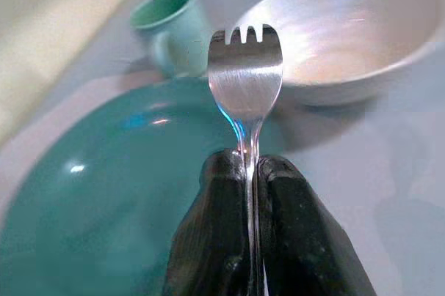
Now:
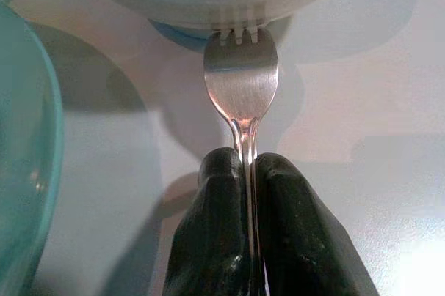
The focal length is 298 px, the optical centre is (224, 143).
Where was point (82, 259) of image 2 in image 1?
hidden
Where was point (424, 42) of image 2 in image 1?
out of view
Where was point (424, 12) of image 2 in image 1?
out of view
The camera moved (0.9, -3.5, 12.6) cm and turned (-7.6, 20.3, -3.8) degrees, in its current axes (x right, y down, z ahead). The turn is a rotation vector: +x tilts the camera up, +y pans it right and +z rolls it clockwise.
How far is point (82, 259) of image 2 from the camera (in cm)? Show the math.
Same point in image 1: hidden, so can't triangulate
Estimated depth ≈ 10.3 cm
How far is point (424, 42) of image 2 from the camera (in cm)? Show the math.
Same point in image 1: out of view, so can't triangulate
Estimated depth ≈ 13.4 cm
